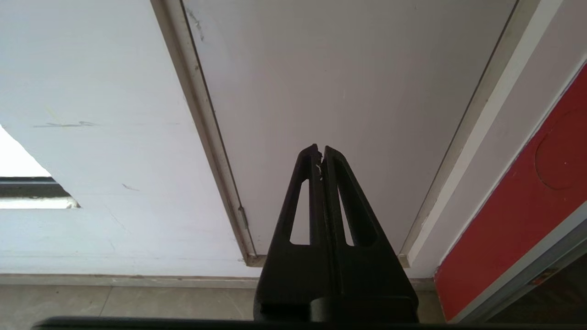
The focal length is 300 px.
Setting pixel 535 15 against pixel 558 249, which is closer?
pixel 535 15

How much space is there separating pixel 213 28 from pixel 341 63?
21.9 cm

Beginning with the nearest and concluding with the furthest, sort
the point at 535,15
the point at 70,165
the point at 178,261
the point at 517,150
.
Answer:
the point at 535,15 → the point at 517,150 → the point at 70,165 → the point at 178,261

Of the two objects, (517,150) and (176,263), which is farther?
(176,263)

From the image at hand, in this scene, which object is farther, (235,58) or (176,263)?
(176,263)

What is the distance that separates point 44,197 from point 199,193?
0.469 meters

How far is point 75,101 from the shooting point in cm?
55.4

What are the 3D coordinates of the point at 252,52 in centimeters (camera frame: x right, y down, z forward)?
(-6.8, -19.4, 50.7)

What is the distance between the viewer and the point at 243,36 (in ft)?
1.595

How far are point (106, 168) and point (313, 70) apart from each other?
526mm

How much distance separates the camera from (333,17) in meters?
0.462

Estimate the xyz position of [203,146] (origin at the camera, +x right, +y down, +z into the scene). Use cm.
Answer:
(-18.8, -4.5, 63.3)

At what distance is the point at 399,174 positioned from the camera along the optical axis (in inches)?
28.59

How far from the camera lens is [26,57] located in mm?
496

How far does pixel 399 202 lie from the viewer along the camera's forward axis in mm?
812

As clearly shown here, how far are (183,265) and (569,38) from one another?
3.772 feet

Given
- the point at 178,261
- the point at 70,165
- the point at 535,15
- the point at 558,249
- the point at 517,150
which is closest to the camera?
the point at 535,15

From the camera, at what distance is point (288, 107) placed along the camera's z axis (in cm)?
58.8

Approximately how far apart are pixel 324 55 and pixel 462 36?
221mm

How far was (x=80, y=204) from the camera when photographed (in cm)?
80.3

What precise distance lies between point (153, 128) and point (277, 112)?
24.7cm

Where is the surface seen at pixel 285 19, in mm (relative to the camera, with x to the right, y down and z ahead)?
(-12, -230, 466)

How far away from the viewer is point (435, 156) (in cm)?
67.9
